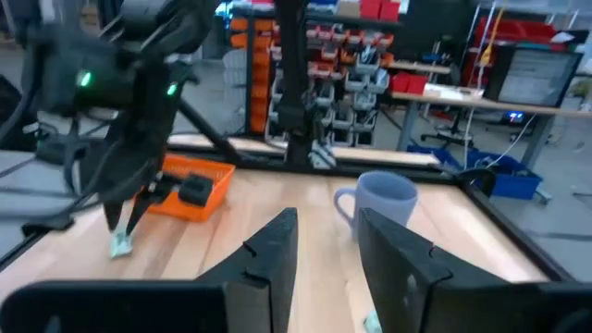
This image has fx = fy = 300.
Please say if the blue cup is on the left or right of the tool. -> Right
Distance the end effector must still advance to come level with the blue cup? [inches] -> 13.0 inches
